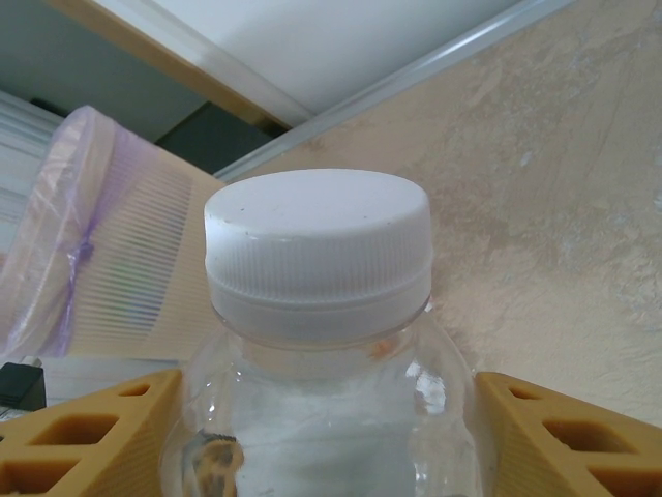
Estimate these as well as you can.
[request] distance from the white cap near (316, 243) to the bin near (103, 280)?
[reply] 34.0 cm
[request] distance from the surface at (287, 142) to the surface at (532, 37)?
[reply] 40.4 cm
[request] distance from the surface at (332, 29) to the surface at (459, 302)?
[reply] 42.5 cm
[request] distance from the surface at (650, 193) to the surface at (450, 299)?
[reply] 18.3 cm
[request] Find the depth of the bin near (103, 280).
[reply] 35.0 cm
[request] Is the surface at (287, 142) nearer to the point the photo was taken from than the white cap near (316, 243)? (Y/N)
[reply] N
